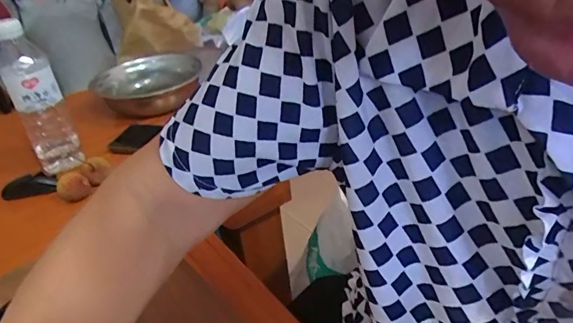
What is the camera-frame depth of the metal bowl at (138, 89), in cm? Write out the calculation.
Edges: (88, 87), (201, 66)
Physical size across the line of sight ≈ 22.7 cm
Apparent size = √((201 - 88)² + (87 - 66)²) = 115 px
Focal length ≈ 440 px
Depth = focal length × physical size / apparent size = 440 × 22.7 / 115 = 86.9 cm
